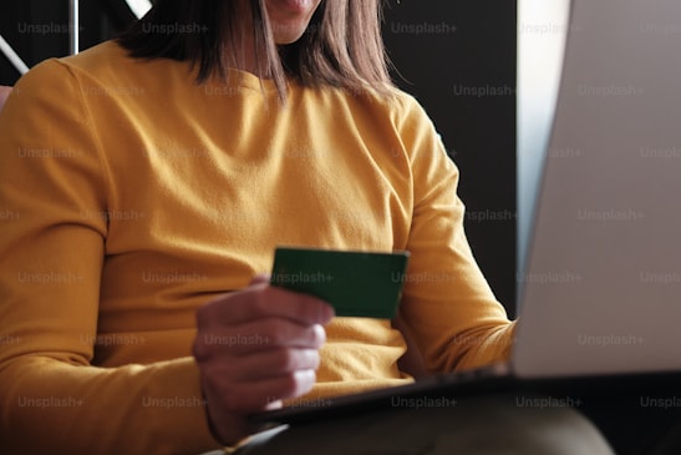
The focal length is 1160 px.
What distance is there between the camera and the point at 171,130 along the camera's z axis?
1153 millimetres

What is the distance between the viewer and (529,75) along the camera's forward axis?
9.17 ft

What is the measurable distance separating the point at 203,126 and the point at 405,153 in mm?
256

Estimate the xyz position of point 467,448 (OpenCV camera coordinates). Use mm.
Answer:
(84, 146, 774)

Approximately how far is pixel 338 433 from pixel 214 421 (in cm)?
9

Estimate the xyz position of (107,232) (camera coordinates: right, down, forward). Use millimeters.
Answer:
(-218, 4, 1088)

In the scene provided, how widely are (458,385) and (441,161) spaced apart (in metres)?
0.68

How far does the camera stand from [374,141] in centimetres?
133

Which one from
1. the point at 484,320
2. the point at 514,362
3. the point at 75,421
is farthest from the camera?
the point at 484,320

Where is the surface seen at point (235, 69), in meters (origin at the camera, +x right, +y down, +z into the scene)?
(-0.11, -0.17, 1.25)

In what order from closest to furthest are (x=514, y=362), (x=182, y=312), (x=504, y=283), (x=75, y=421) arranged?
1. (x=514, y=362)
2. (x=75, y=421)
3. (x=182, y=312)
4. (x=504, y=283)

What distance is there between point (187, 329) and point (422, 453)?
36cm

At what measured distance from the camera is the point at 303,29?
1.30 m

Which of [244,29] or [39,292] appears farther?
[244,29]

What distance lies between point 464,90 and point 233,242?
1.68 metres

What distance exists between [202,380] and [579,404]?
31cm

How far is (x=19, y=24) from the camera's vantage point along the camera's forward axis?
9.77 ft

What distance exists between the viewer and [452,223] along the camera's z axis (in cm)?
135

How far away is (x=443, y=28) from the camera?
8.98ft

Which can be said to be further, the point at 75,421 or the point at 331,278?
the point at 75,421

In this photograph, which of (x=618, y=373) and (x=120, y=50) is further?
(x=120, y=50)

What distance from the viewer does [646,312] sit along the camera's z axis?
2.50 feet

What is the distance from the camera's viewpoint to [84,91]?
112 centimetres
